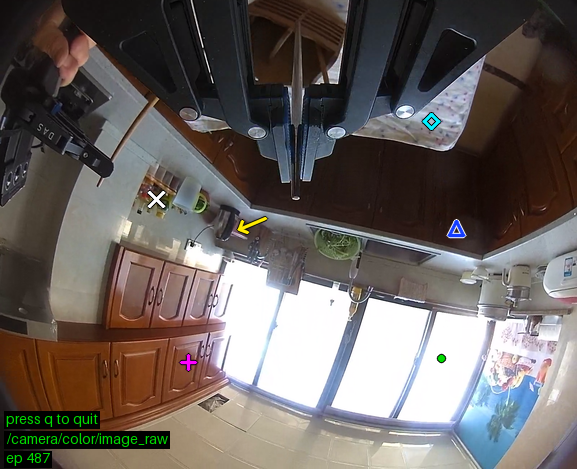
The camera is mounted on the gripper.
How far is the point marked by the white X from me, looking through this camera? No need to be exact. 116 cm
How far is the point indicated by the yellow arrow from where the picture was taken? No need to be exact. 164 cm
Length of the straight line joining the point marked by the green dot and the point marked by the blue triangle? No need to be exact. 124 cm
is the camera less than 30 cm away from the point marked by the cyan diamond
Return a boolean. false
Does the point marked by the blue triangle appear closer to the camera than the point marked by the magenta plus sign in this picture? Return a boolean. true
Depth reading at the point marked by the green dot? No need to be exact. 141 cm
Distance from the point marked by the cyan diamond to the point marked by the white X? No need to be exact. 140 cm
